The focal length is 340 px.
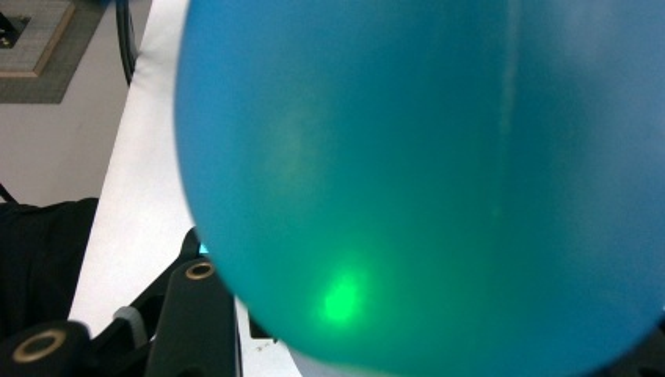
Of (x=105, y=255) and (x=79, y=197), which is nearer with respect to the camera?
(x=105, y=255)

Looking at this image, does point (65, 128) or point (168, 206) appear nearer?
point (168, 206)

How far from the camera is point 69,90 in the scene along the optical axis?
1.18 m

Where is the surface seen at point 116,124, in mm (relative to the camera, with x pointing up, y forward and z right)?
(207, 1113, -708)

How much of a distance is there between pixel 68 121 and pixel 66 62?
0.31 m

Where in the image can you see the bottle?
(439, 181)

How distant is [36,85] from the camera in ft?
3.91

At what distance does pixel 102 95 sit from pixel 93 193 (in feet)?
1.33

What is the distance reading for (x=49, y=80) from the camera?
1.20m

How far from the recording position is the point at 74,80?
3.962 ft

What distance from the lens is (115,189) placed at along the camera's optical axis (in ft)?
0.86

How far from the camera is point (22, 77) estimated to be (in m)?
1.21

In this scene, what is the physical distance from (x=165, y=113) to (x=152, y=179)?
0.228ft

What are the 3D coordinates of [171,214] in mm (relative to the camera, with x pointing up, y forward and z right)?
(-20, 254, -120)

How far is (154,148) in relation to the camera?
284mm

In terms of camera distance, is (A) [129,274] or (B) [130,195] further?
(B) [130,195]

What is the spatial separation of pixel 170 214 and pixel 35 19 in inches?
65.77

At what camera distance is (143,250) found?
0.786 feet
